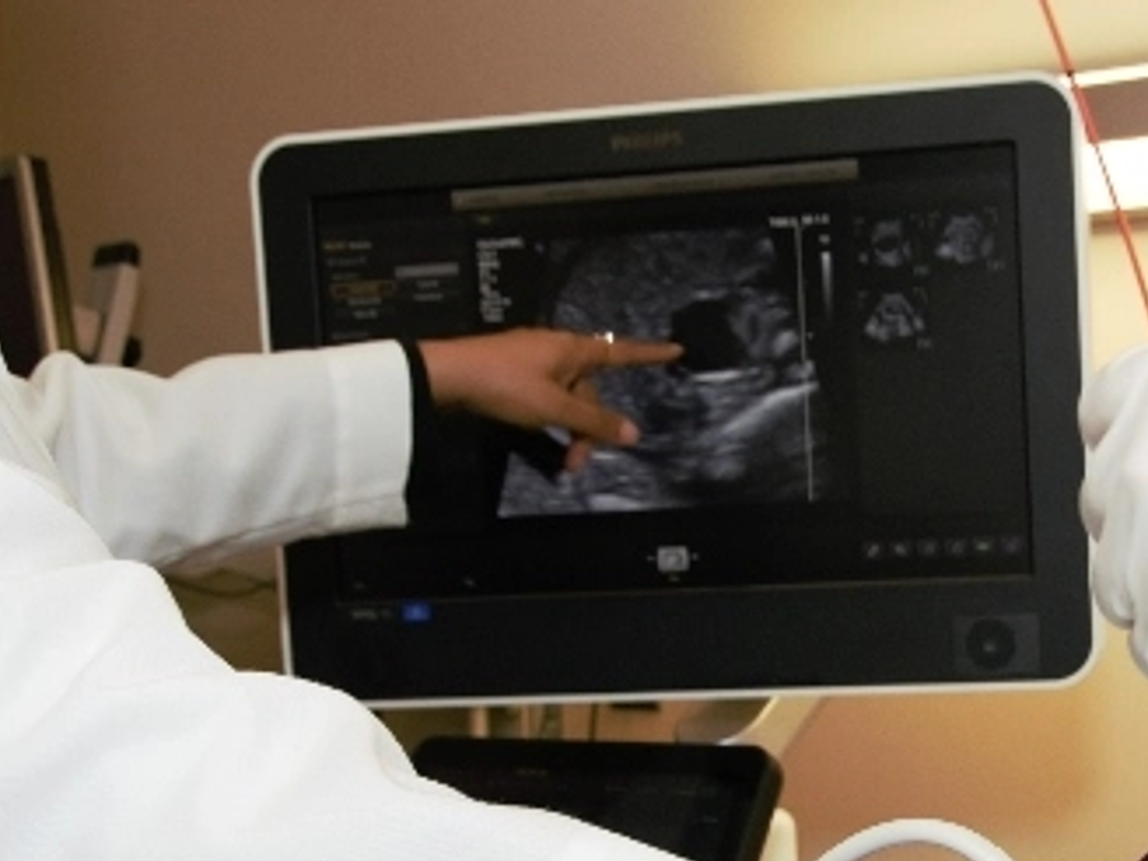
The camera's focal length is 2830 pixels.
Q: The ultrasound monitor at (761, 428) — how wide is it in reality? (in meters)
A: 0.41 m
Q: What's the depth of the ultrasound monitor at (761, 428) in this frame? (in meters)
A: 1.45 m
